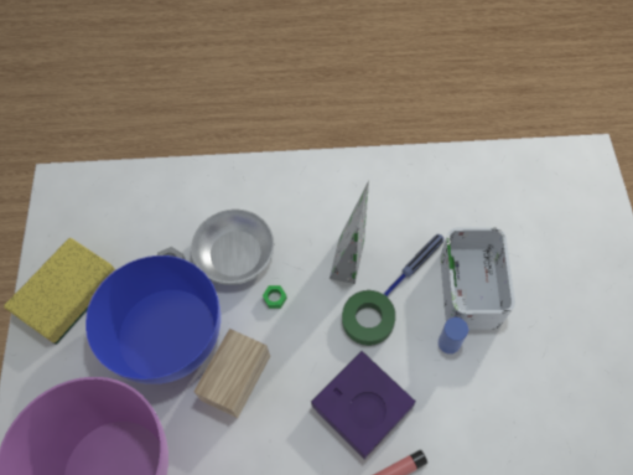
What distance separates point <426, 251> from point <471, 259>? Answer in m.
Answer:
~0.059 m
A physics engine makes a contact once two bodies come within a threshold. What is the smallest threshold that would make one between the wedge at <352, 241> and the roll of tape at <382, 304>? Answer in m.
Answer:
~0.018 m
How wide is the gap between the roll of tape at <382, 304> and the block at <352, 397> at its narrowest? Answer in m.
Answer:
~0.015 m
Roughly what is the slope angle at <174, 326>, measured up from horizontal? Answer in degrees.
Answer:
~0°
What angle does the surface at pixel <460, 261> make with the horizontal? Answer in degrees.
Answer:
~0°
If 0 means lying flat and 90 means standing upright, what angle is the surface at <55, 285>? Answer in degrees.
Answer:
~0°
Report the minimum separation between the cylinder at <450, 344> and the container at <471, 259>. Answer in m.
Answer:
~0.005 m
